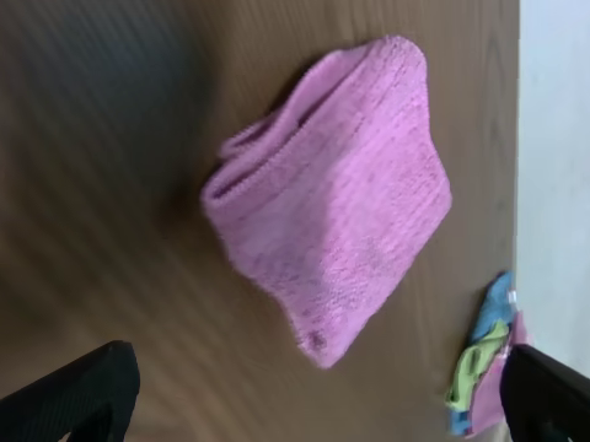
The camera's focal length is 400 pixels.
farther item, the surface at x=443, y=76 vs the surface at x=287, y=31: the surface at x=443, y=76
the surface at x=353, y=258 camera depth: 8.4 inches
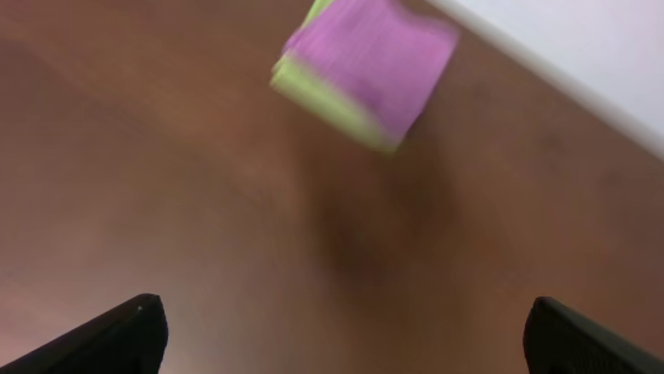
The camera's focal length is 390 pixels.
farther item, the surface at x=520, y=315 vs the surface at x=467, y=23: the surface at x=467, y=23
the surface at x=18, y=10 camera depth: 14.9 inches
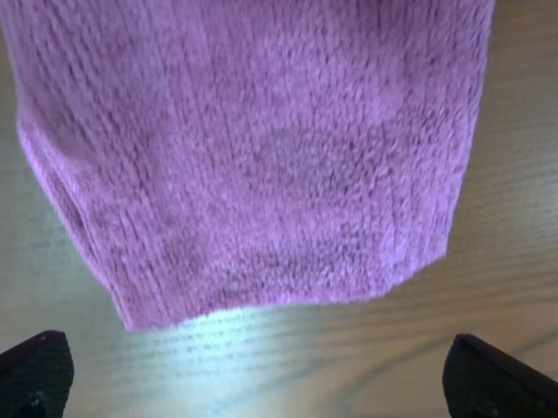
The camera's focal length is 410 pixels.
farther item, the surface at x=30, y=389 vs the surface at x=45, y=293: the surface at x=45, y=293
the surface at x=280, y=13 camera depth: 4.6 inches
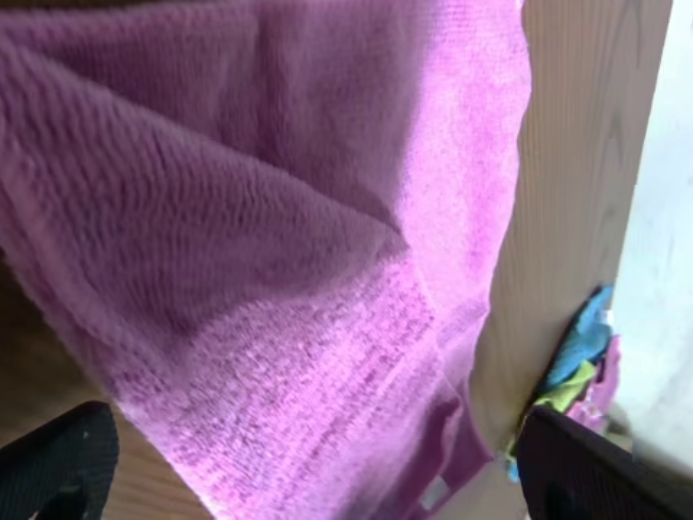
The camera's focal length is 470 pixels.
farther item, the surface at x=139, y=308 vs the surface at x=677, y=161: the surface at x=677, y=161
the surface at x=464, y=204 camera depth: 8.3 inches
